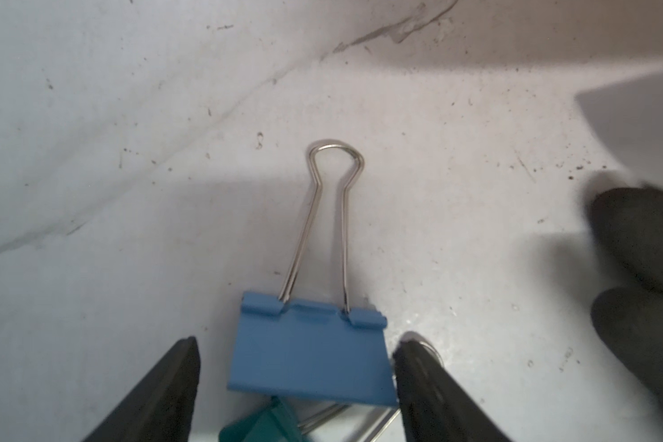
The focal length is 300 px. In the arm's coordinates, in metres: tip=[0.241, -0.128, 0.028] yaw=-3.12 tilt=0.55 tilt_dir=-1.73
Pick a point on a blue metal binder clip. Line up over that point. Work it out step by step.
Blue metal binder clip: pixel (310, 349)
Where the gripper would land: (303, 356)
Gap right in the image ≈ 0.003 m
Gap up in the image ≈ 0.002 m
Image right, in the arm's axes = (cos(yaw), sin(yaw)) = (cos(-3.12), sin(-3.12)) = (-1.000, -0.022)
Image up, in the arm's axes = (-sin(yaw), cos(yaw)) = (0.022, -1.000)
Move = gap right · image right + gap up · image up = 0.003 · (-1.000, -0.022) + 0.002 · (0.022, -1.000) = (-0.003, -0.002) m
Goal = tip + move = (0.241, -0.128) + (-0.003, -0.002) = (0.238, -0.130) m
Length of the move = √((-0.003)² + (-0.002)²) = 0.004 m
Lined up to begin with (within 0.02 m)? 0.004 < 0.02, so yes
